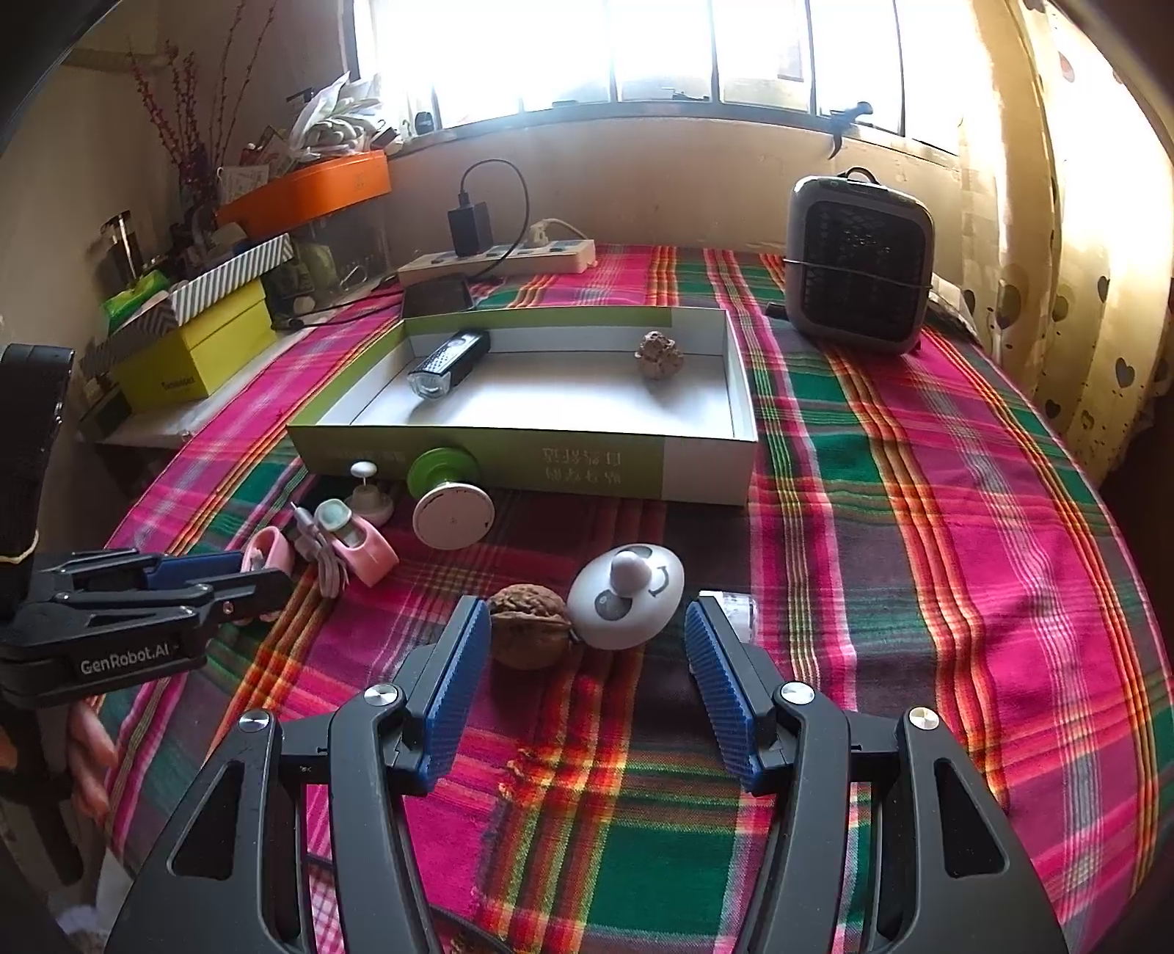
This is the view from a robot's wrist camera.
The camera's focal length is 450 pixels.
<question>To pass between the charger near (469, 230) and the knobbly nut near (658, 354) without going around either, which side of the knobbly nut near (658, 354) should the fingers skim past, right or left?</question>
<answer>Left.</answer>
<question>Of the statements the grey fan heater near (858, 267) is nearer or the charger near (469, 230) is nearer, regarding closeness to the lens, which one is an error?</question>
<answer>The charger is nearer.</answer>
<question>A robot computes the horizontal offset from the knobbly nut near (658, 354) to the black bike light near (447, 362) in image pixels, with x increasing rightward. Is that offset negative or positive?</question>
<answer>Negative.</answer>
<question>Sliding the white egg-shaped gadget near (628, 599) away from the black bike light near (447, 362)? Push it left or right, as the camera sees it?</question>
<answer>Right.</answer>
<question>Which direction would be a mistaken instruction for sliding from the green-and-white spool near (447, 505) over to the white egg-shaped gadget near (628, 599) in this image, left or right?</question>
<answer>Left.</answer>
